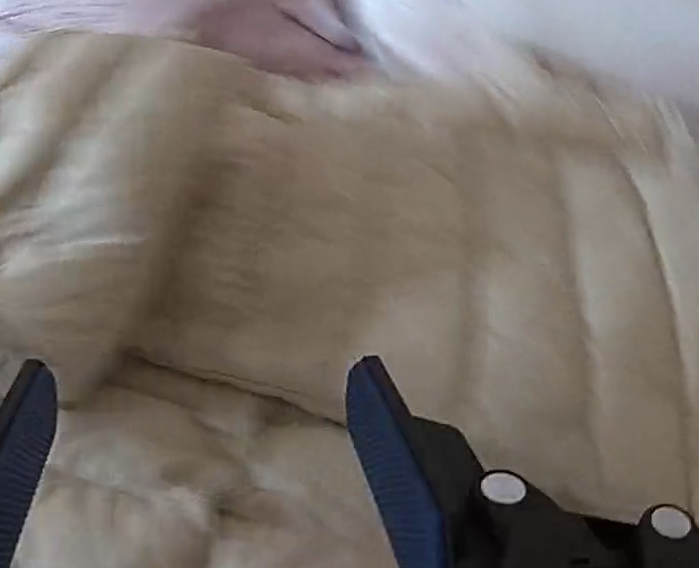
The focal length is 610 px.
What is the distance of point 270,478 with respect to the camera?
0.620 feet

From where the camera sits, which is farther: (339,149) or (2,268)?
(339,149)

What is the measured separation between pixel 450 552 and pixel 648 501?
14.4 cm

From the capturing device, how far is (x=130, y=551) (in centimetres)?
16.6

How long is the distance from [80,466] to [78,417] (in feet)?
0.072

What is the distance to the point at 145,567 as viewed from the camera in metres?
0.163

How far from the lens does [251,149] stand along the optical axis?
0.312 metres

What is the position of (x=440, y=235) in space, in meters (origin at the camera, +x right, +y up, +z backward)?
(0.042, 0.021, -0.272)

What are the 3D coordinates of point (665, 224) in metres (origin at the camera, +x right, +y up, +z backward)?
(0.147, 0.023, -0.251)

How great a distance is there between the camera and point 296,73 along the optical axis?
396 mm

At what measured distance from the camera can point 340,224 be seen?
276 mm

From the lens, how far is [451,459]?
93 mm

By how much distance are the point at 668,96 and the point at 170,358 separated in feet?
1.058

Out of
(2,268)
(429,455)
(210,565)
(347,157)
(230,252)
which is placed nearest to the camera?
(429,455)

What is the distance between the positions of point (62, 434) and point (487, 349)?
0.161m

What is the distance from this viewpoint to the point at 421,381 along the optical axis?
0.723 ft

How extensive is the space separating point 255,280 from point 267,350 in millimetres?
38

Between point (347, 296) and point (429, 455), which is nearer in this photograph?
point (429, 455)

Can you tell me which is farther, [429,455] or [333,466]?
[333,466]

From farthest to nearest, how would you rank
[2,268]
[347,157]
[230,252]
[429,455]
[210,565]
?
1. [347,157]
2. [230,252]
3. [2,268]
4. [210,565]
5. [429,455]

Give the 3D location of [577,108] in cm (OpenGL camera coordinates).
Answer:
(13.2, 9.2, -31.5)

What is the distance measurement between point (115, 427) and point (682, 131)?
336 mm

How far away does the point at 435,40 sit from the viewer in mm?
366
